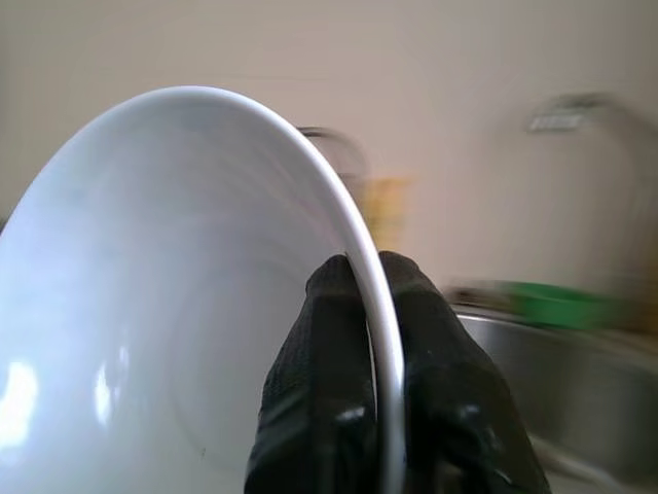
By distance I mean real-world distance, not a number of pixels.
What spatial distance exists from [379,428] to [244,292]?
78 millimetres

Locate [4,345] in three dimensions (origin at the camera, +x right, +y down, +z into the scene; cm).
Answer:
(-10.5, 3.4, 13.4)

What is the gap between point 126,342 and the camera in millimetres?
144

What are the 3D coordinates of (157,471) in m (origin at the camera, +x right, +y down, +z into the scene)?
(-0.056, 0.075, 0.135)

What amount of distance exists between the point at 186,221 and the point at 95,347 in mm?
56

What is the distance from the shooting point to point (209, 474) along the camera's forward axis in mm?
131

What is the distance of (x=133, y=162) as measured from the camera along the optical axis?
5.02 inches

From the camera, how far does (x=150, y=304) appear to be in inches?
5.70

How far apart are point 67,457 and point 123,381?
28 mm

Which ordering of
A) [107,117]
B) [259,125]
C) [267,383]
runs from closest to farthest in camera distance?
[267,383], [259,125], [107,117]

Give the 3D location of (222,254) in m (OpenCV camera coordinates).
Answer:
(-0.035, 0.004, 0.135)

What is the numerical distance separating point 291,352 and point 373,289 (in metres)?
0.016

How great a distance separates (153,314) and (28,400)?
46 mm

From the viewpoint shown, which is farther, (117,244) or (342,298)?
(117,244)

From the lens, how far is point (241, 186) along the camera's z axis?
0.391 ft

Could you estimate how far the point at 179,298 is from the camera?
5.63 inches

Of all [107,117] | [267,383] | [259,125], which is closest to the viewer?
[267,383]

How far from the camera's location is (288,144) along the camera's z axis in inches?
3.28

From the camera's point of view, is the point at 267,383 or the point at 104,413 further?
the point at 104,413

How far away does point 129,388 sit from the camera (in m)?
0.142

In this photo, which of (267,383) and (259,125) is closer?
(267,383)

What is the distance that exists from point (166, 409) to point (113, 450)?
0.021 metres

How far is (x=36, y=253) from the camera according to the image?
138 millimetres
